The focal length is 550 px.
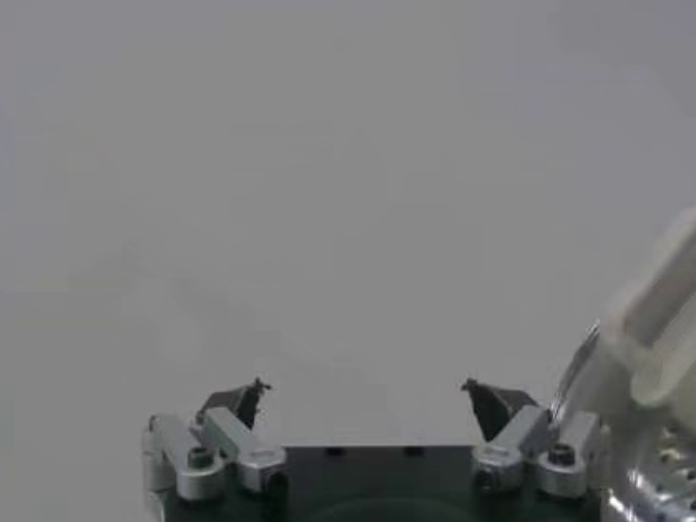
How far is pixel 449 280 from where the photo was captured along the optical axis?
601 millimetres

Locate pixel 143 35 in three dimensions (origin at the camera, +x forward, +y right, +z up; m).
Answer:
(0.571, -0.216, 0.237)

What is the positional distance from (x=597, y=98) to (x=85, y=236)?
56.6 cm

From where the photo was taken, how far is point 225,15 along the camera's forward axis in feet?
1.878

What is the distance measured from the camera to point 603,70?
57.9cm

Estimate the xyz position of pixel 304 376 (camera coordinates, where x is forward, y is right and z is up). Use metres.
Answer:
(0.605, -0.048, -0.128)

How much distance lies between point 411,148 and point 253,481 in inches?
19.02

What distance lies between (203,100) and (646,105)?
0.469 m

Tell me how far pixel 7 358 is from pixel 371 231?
425 mm

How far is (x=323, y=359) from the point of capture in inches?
23.77

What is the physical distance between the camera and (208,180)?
1.917 ft

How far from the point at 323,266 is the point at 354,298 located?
4.9 centimetres

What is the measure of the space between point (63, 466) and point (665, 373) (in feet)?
1.984

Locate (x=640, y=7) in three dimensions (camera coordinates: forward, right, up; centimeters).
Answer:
(57.7, 30.6, 26.5)

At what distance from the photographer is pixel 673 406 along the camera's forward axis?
0.347 meters

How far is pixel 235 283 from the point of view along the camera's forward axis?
59.4cm

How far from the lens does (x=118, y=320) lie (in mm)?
592

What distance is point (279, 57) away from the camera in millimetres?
577
